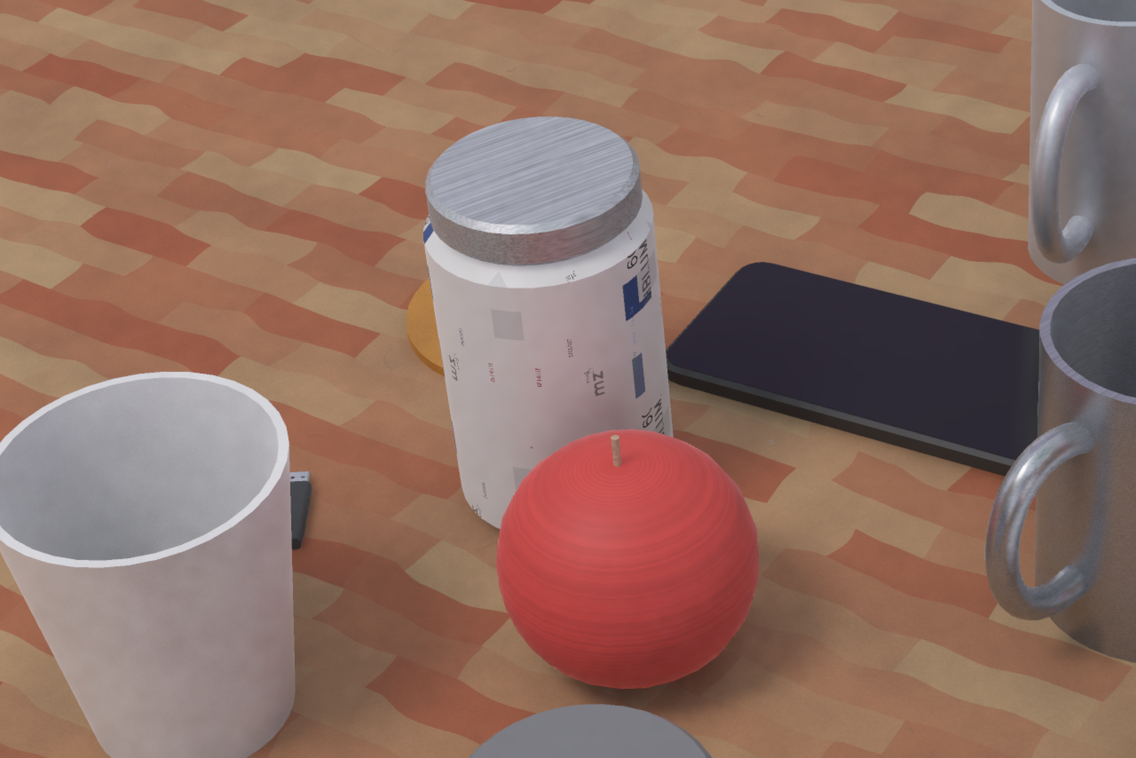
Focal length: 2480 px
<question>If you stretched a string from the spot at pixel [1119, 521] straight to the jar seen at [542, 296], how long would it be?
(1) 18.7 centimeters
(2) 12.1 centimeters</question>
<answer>(1)</answer>
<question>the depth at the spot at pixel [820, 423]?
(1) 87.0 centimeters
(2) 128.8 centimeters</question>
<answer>(1)</answer>
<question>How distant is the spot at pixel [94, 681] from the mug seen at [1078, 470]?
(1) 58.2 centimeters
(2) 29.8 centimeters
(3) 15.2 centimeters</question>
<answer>(2)</answer>
